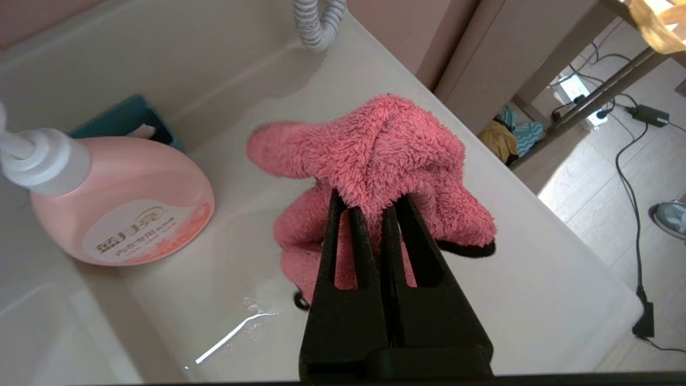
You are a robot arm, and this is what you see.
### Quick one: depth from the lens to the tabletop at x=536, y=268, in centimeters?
34.0 centimeters.

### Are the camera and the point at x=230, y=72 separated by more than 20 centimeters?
Yes.

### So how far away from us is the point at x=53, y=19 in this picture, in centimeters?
25.6 centimeters.

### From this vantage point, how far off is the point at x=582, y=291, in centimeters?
33.4 centimeters.

